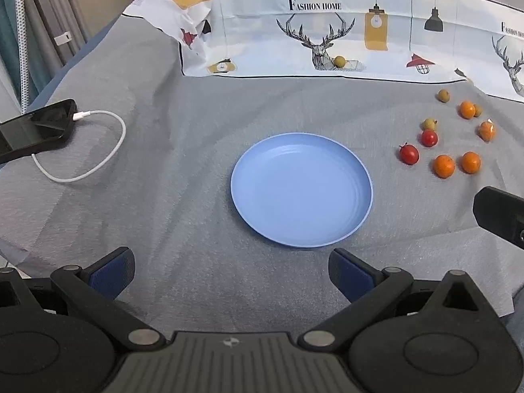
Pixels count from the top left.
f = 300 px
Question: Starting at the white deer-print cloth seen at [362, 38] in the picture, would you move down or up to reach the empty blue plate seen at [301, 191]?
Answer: Down

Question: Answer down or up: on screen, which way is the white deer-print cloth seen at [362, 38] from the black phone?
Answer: Up

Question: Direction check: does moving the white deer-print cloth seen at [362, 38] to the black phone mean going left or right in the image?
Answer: Left

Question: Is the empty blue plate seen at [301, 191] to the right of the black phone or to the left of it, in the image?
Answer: Right

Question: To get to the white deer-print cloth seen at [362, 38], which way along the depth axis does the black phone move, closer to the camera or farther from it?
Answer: Farther

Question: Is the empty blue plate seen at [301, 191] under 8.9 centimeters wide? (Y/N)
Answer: N

